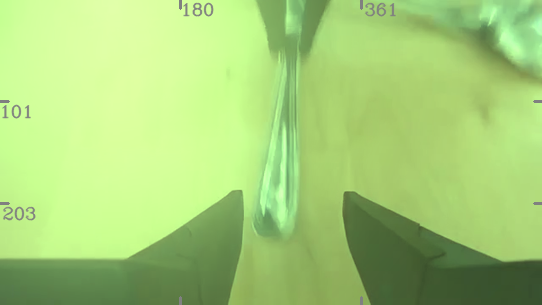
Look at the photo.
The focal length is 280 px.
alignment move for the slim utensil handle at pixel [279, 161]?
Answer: left by 0.7 centimetres, up by 1.0 centimetres
